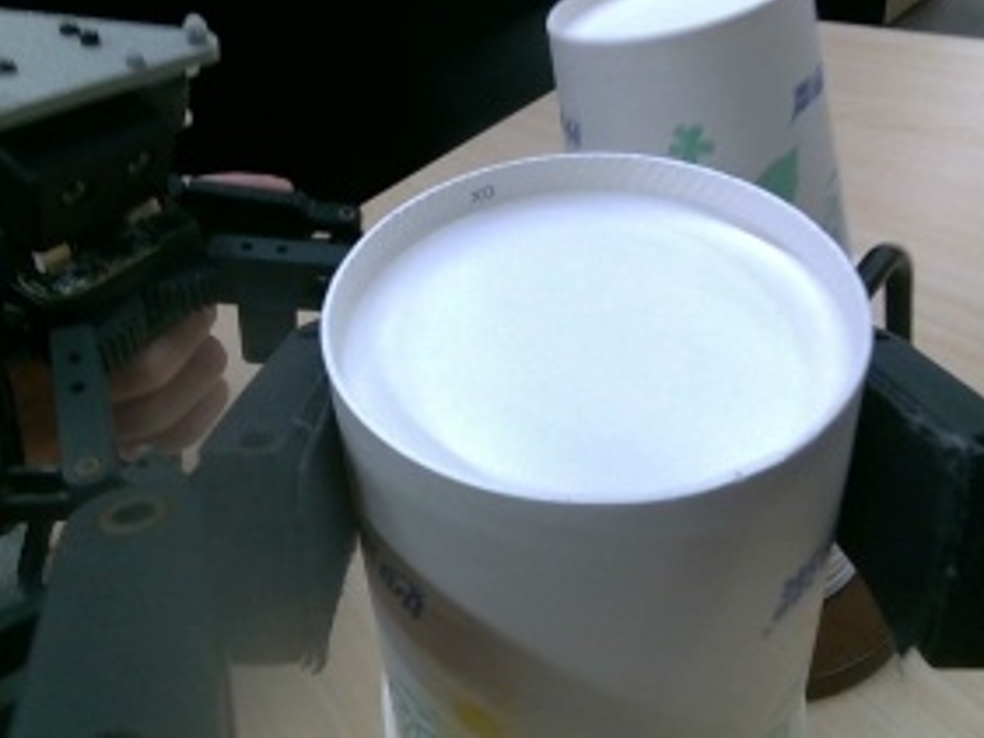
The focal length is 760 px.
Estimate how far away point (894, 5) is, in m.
1.967
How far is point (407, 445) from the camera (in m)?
0.070
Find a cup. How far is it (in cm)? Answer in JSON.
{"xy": [597, 327], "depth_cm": 7.9}
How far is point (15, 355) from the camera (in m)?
0.189
